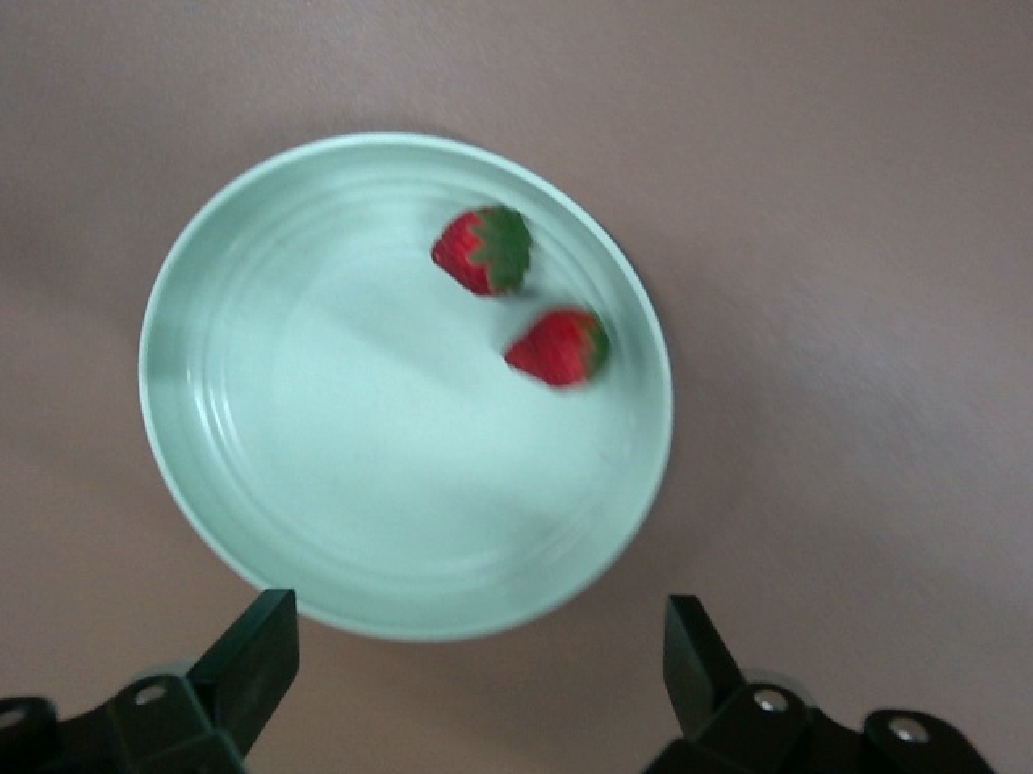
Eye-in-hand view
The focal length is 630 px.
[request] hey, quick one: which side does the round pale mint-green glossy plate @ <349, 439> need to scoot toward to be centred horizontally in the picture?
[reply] Right.
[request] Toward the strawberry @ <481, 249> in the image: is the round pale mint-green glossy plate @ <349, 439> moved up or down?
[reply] Up.
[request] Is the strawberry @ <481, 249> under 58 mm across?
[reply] Yes.
